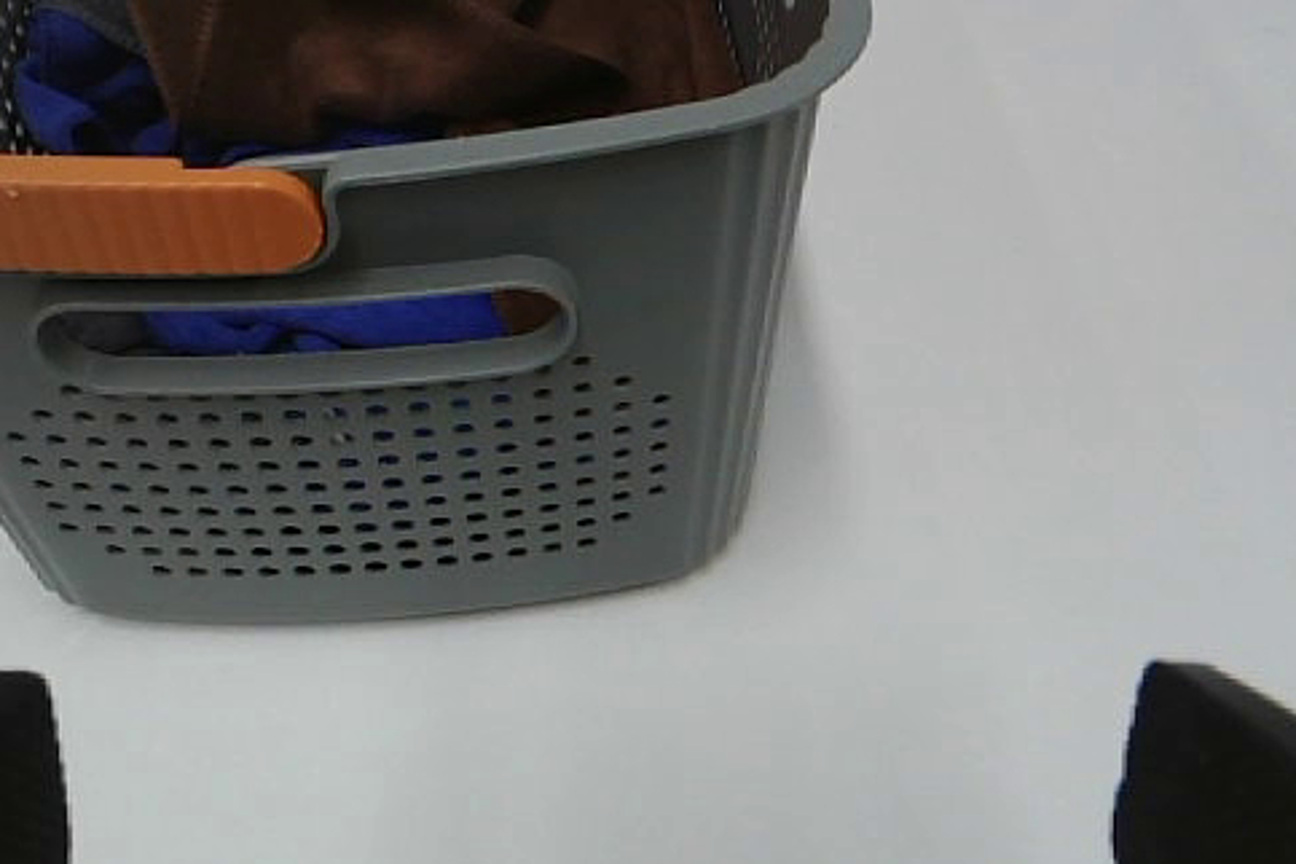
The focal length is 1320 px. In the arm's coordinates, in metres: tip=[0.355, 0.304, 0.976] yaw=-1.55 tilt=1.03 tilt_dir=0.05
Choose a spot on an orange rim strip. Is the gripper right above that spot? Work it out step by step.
Orange rim strip: pixel (36, 202)
Where the gripper would land: below the image
Error right in the image ≈ -0.110 m
Error up in the image ≈ 0.144 m
Image right, in the arm's axes = (cos(yaw), sin(yaw)) = (cos(-1.55), sin(-1.55)) = (0.021, -1.000)
Image up, in the arm's axes = (-sin(yaw), cos(yaw)) = (1.000, 0.021)
Move = error right × image right + error up × image up = -0.110 × (0.021, -1.000) + 0.144 × (1.000, 0.021) = (0.142, 0.113) m
New position = tip + move = (0.355, 0.304) + (0.142, 0.113) = (0.497, 0.417) m
Distance to move = √(0.142² + 0.113²) = 0.181 m
Lined up (within 0.02 m)? 0.181 ≥ 0.02, so no
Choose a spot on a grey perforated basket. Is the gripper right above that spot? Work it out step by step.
Grey perforated basket: pixel (387, 476)
Where the gripper would land: below the image
Error right in the image ≈ -0.057 m
Error up in the image ≈ 0.152 m
Image right, in the arm's axes = (cos(yaw), sin(yaw)) = (cos(-1.55), sin(-1.55)) = (0.021, -1.000)
Image up, in the arm's axes = (-sin(yaw), cos(yaw)) = (1.000, 0.021)
Move = error right × image right + error up × image up = -0.057 × (0.021, -1.000) + 0.152 × (1.000, 0.021) = (0.151, 0.060) m
New position = tip + move = (0.355, 0.304) + (0.151, 0.060) = (0.506, 0.364) m
Distance to move = √(0.151² + 0.060²) = 0.162 m
Lined up (within 0.02 m)? 0.162 ≥ 0.02, so no
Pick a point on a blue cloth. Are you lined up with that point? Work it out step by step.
Blue cloth: pixel (103, 95)
Where the gripper would land: below the image
Error right in the image ≈ -0.180 m
Error up in the image ≈ 0.339 m
Image right, in the arm's axes = (cos(yaw), sin(yaw)) = (cos(-1.55), sin(-1.55)) = (0.021, -1.000)
Image up, in the arm's axes = (-sin(yaw), cos(yaw)) = (1.000, 0.021)
Move = error right × image right + error up × image up = -0.180 × (0.021, -1.000) + 0.339 × (1.000, 0.021) = (0.335, 0.187) m
New position = tip + move = (0.355, 0.304) + (0.335, 0.187) = (0.690, 0.491) m
Distance to move = √(0.335² + 0.187²) = 0.384 m
Lined up (within 0.02 m)? 0.384 ≥ 0.02, so no
